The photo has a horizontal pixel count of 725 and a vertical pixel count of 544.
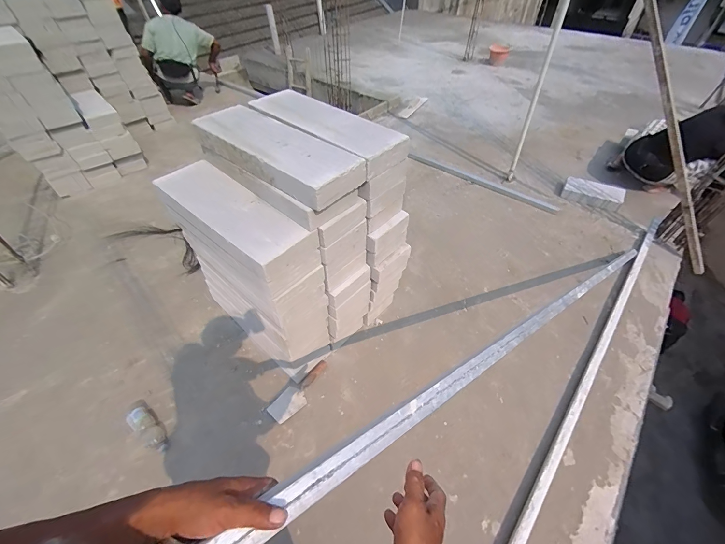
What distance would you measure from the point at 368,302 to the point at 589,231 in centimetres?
163.8

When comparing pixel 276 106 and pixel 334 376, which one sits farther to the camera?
pixel 334 376

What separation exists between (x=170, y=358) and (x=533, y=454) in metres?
1.611

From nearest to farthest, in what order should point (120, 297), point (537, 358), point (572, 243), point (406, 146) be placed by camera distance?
point (406, 146) → point (537, 358) → point (120, 297) → point (572, 243)

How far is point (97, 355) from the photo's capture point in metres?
1.548

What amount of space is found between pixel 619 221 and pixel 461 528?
7.225 ft

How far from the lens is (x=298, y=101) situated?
113.7cm

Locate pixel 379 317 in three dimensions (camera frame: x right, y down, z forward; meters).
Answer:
(0.086, 0.234, 1.674)

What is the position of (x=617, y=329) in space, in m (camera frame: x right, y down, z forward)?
(1.253, 0.280, 1.598)

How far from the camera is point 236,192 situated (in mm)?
1082

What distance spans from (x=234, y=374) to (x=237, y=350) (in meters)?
0.110

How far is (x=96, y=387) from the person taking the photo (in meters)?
1.433

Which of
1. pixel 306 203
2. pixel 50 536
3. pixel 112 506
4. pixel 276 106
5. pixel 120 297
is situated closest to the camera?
pixel 50 536

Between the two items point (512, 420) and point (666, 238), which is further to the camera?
point (666, 238)

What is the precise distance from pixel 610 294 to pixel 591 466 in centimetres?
91.4

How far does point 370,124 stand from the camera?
1.020 m

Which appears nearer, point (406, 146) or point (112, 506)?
point (112, 506)

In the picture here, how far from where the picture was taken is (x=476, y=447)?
1.254 m

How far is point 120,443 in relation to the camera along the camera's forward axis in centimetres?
122.1

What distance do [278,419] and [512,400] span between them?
97.7 centimetres

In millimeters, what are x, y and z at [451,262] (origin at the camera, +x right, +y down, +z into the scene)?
(519, -59, 1902)

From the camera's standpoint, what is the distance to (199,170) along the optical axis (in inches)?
43.96

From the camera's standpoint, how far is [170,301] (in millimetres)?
1772
